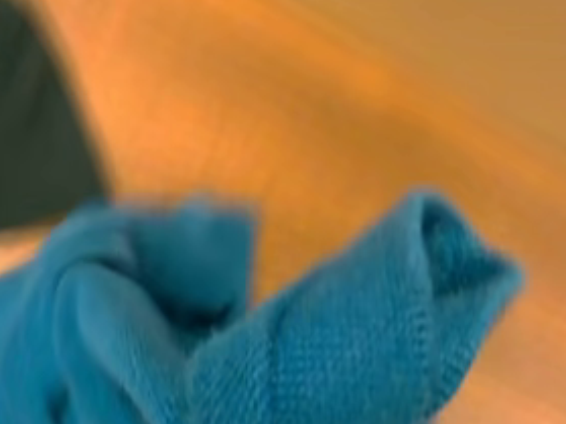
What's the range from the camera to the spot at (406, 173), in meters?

Somewhere near 0.568 meters.

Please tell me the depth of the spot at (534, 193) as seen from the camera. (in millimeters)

I'd estimate 620 millimeters.

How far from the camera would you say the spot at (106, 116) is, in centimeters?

That's 47.7 centimeters.

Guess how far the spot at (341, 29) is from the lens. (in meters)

0.580 meters from the camera.

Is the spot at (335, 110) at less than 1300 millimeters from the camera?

Yes.

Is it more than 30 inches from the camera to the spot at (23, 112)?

No.

